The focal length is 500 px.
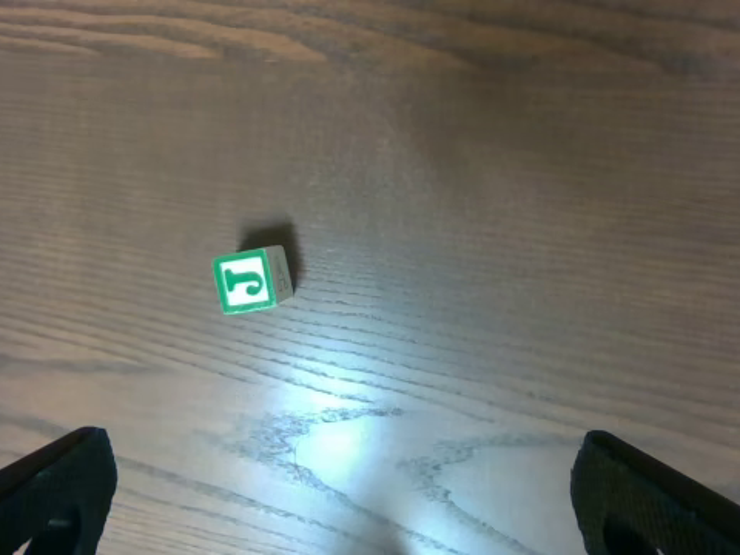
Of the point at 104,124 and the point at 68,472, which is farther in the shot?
the point at 104,124

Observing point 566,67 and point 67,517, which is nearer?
point 67,517

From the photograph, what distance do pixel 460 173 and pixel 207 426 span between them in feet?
0.668

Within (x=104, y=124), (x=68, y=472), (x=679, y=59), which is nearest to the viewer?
(x=68, y=472)

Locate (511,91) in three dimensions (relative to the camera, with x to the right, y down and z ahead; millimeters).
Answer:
(69, -91, 250)

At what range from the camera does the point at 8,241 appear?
296 millimetres

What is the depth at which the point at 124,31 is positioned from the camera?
0.273 meters

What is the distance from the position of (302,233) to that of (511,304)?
0.115 meters

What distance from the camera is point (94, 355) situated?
0.973ft

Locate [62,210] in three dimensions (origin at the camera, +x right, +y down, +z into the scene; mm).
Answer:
(-186, -40, 289)

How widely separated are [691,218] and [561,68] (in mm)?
94

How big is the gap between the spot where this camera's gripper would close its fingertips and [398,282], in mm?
177

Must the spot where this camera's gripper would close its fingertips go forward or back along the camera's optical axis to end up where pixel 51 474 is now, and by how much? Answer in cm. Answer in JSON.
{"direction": "back", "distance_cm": 2.1}

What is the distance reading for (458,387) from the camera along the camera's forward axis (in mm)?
270

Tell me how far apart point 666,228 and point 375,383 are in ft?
0.536

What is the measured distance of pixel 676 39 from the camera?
9.39 inches

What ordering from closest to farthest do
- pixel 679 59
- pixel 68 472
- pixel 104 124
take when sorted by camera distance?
pixel 68 472 < pixel 679 59 < pixel 104 124

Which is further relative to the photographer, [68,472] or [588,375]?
[588,375]

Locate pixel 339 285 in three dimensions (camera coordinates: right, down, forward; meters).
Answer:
(-0.017, 0.005, 0.272)

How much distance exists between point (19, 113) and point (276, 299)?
0.202 meters

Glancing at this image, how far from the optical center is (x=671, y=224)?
0.811 ft

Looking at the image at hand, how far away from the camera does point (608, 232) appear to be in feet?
0.824

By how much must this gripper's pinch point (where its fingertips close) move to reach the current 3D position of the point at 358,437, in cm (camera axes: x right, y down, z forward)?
(0.0, 5.5, 18.5)

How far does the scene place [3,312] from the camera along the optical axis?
302 millimetres

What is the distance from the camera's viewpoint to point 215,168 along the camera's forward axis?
27.4 cm

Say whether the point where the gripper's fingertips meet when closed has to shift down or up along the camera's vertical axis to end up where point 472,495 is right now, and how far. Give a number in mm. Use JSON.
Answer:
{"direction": "down", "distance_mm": 85}
